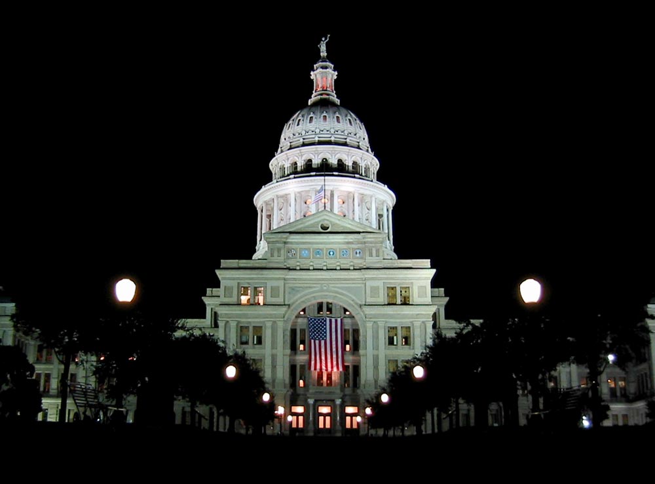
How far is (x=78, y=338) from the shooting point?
4056 cm

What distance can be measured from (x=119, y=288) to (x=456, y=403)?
3395 centimetres

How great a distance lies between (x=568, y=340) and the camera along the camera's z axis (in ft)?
129

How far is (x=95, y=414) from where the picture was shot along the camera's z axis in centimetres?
3547

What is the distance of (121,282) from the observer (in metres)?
21.7

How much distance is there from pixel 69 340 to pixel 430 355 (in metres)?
32.2

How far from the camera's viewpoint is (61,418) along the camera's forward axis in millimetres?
29469

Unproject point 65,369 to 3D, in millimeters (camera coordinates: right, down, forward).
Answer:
(-10800, 5245, 33438)

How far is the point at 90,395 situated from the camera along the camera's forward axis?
136 feet

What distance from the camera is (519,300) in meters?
44.5

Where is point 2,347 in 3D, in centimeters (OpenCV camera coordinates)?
(-1576, 510, 3944)

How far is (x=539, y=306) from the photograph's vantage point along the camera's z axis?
2425 cm

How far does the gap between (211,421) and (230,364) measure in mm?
4981

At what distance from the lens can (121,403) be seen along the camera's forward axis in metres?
37.2

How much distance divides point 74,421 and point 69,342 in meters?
9.58

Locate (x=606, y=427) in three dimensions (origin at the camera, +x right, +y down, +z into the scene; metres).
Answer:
(6.97, 4.62, 20.27)
